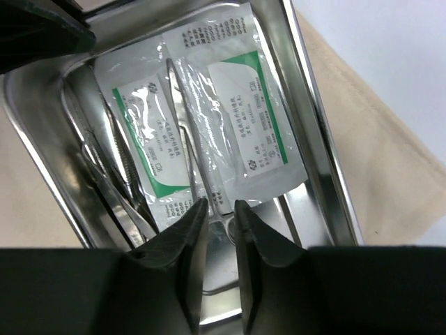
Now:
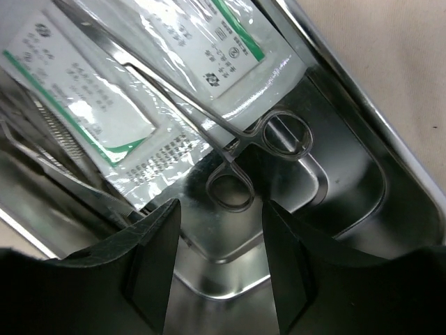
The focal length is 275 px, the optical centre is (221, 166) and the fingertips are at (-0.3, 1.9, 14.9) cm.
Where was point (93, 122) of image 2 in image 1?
[159, 162]
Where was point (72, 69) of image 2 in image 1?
[161, 121]
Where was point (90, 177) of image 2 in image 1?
[131, 200]
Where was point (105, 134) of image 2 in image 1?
[163, 173]
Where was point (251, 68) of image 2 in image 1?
[278, 166]
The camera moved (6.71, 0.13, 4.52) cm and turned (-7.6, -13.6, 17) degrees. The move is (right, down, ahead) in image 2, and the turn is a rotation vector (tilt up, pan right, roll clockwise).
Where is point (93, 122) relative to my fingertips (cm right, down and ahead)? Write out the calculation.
Same point in image 1: (159, 162)
Lens distortion: small
Corrected for the turn = (159, 162) rotated by (7.6, 13.6, -17) degrees = (220, 135)
Disparity in x = 220 − 93 = 127 px
Pixels from centre = 220 − 221 = -1 px
Depth = (focal length × move right − pixels from centre × move ahead) / disparity = (275 × 6.71 − (-1) × 4.52) / 127 = (1845.25 − (-4.52)) / 127 = 1849.77 / 127 = 14.6 cm
Right of the camera = (x − centre x) × depth / focal length = (93 − 221) × 14.6 / 275 = -6.8 cm
Down from the camera = (y − centre y) × depth / focal length = (122 − 166) × 14.6 / 275 = -2.3 cm
From the fingertips = (right, down, depth) − fingertips = (-6.8, -2.3, 14.6) − (-0.3, 1.9, 14.9) = (-6.5, -4.2, -0.3) cm
Between the fingers? no
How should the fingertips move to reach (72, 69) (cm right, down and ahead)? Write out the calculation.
Same point in image 1: (161, 121)
Lens distortion: small
Corrected for the turn = (161, 121) rotated by (7.6, 13.6, -17) degrees = (210, 95)
Disparity in x = 210 − 72 = 138 px
Pixels from centre = 210 − 221 = -11 px
Depth = (focal length × move right − pixels from centre × move ahead) / disparity = (275 × 6.71 − (-11) × 4.52) / 138 = (1845.25 − (-49.72)) / 138 = 1894.97 / 138 = 13.7 cm
Right of the camera = (x − centre x) × depth / focal length = (72 − 221) × 13.7 / 275 = -7.4 cm
Down from the camera = (y − centre y) × depth / focal length = (69 − 166) × 13.7 / 275 = -4.8 cm
From the fingertips = (right, down, depth) − fingertips = (-7.4, -4.8, 13.7) − (-0.3, 1.9, 14.9) = (-7.1, -6.7, -1.2) cm
Between the fingers? no
